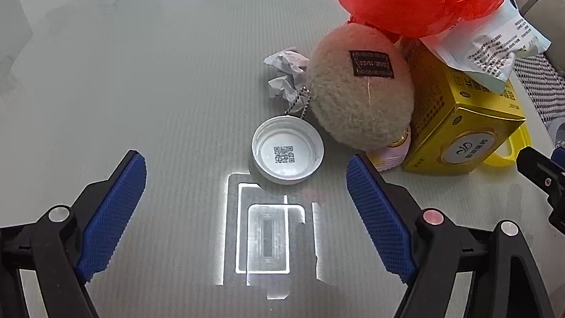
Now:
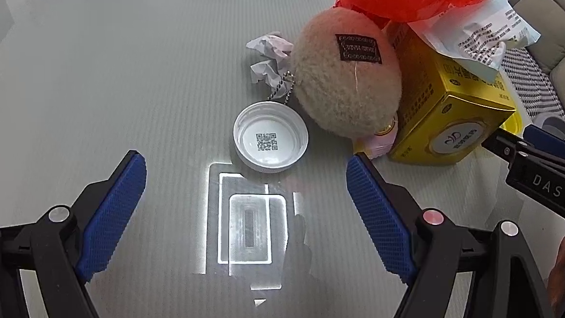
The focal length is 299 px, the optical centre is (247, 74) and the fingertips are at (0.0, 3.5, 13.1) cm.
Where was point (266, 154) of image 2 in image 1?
[284, 166]
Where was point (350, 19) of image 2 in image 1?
[362, 35]
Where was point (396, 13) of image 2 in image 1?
[407, 29]
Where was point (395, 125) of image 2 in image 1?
[408, 137]
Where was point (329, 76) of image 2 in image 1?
[342, 92]
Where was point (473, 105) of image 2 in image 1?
[483, 116]
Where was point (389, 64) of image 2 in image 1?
[401, 78]
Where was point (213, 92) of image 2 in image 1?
[233, 105]
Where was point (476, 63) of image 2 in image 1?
[485, 75]
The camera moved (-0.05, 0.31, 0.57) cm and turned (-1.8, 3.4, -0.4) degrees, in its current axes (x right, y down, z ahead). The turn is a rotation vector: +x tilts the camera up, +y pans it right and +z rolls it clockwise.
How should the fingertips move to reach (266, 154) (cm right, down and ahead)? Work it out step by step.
In image 1: (284, 166)
Lens distortion: small
Corrected for the turn = (284, 166) rotated by (1.8, -3.4, 0.4) degrees = (265, 156)
Parallax in y = 156 - 154 = 2 px, too small to triangulate
Depth ≈ 15.3 cm
Right of the camera = (x - centre x) × depth / focal length = (266 - 247) × 15.3 / 299 = 1.0 cm
Down from the camera = (y - centre y) × depth / focal length = (154 - 74) × 15.3 / 299 = 4.1 cm
From the fingertips = (right, down, depth) - fingertips = (1.0, 4.1, 15.3) - (0.0, 3.5, 13.1) = (1.0, 0.6, 2.2) cm
Between the fingers? no
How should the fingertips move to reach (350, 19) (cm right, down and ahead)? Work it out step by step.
In image 1: (362, 35)
Lens distortion: small
Corrected for the turn = (362, 35) rotated by (1.8, -3.4, 0.4) degrees = (343, 27)
Parallax in y = 27 - 19 = 8 px, too small to triangulate
Depth ≈ 14.9 cm
Right of the camera ≈ 5.4 cm
Down from the camera ≈ -2.9 cm
From the fingertips = (right, down, depth) - fingertips = (5.4, -2.9, 14.9) - (0.0, 3.5, 13.1) = (5.4, -6.4, 1.8) cm
Between the fingers? no
